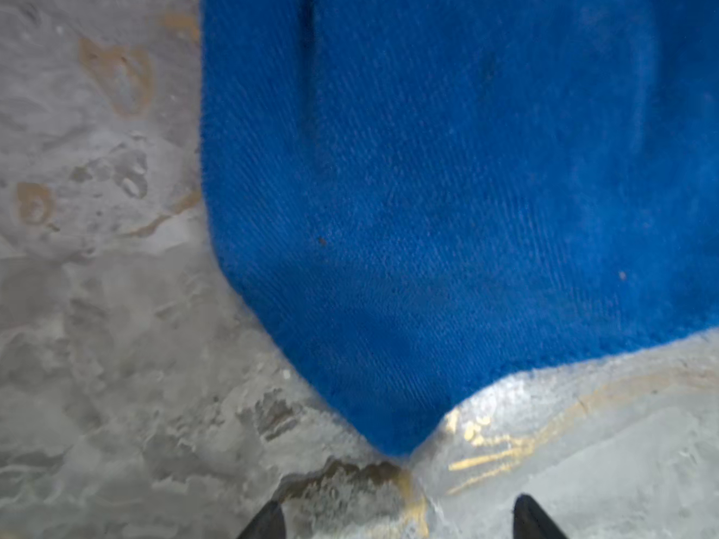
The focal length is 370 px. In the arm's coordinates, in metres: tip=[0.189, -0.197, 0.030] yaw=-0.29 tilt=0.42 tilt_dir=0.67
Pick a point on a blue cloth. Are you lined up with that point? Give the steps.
Blue cloth: at (497, 158)
Spot straight below the gripper: (377, 475)
Error right in the picture ≈ 0.016 m
Error up in the picture ≈ 0.081 m
Picture right, in the arm's axes = (cos(yaw), sin(yaw)) = (cos(-0.29), sin(-0.29)) = (0.958, -0.286)
Picture up, in the arm's axes = (-sin(yaw), cos(yaw)) = (0.286, 0.958)
Move = error right × picture right + error up × picture up = 0.016 × (0.958, -0.286) + 0.081 × (0.286, 0.958) = (0.038, 0.073) m
Goal = tip + move = (0.189, -0.197) + (0.038, 0.073) = (0.227, -0.124) m
Length of the move = √(0.038² + 0.073²) = 0.082 m
Lined up (within 0.02 m)? 0.082 ≥ 0.02, so no
